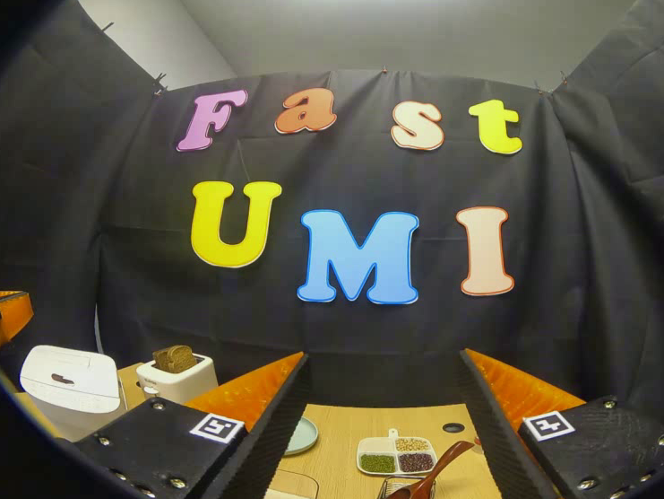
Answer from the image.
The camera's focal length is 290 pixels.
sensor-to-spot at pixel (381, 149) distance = 895 millimeters
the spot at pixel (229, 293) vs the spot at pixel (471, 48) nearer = The spot at pixel (229, 293)
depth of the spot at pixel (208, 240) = 896 millimeters
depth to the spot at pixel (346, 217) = 867 millimeters
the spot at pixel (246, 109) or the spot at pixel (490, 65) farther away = The spot at pixel (490, 65)
